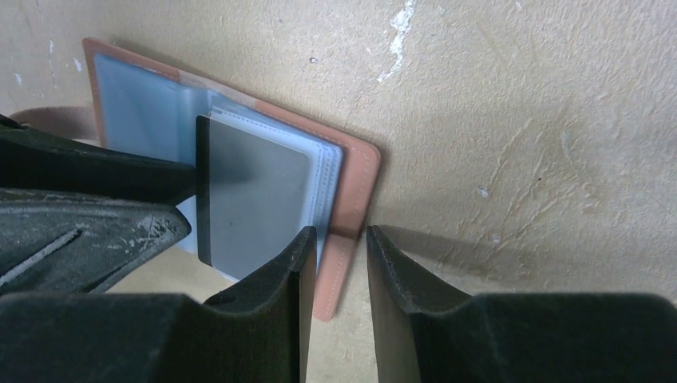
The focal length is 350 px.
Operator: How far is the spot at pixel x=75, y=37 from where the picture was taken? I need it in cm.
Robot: 18.3 cm
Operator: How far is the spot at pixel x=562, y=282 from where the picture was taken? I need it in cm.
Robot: 12.4 cm
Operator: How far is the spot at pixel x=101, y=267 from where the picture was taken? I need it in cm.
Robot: 12.7 cm
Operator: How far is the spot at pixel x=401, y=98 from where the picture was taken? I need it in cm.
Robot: 12.1 cm
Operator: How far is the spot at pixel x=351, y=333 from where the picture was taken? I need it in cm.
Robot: 18.6 cm
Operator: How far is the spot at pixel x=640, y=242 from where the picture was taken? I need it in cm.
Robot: 10.7 cm
